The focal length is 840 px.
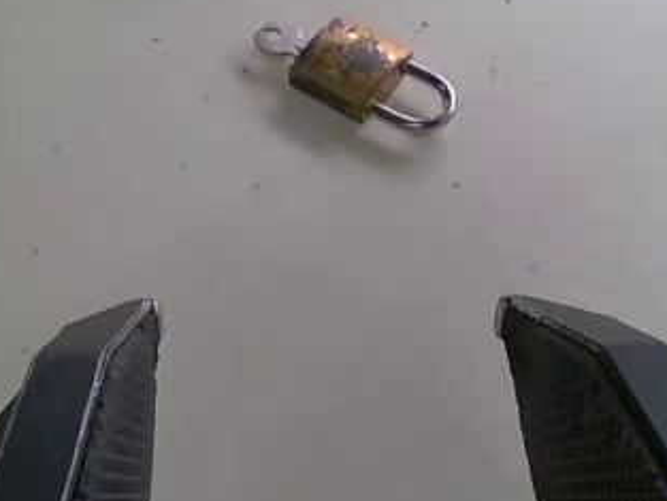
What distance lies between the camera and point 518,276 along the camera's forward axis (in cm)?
20.4

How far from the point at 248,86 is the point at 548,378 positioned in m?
0.16

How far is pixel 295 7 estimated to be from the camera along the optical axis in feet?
0.80

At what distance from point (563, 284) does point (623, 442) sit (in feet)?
0.45

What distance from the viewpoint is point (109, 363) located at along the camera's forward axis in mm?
77

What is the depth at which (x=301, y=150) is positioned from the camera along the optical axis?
8.66 inches

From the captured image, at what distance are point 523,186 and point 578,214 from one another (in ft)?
0.05

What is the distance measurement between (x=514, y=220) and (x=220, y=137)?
7.8 centimetres

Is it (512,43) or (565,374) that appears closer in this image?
(565,374)

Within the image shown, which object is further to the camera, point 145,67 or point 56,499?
point 145,67

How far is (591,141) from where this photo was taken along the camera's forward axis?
0.756ft

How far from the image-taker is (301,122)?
225 mm

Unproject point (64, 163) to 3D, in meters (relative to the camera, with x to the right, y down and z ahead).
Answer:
(-0.068, -0.022, 0.210)

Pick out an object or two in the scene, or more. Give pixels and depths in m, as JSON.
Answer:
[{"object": "thin silver shackle", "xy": [427, 99], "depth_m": 0.234}]

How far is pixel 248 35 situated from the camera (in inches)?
9.38

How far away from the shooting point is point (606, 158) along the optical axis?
22.7 cm

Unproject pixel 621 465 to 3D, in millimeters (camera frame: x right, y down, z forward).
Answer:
(24, 18, 72)
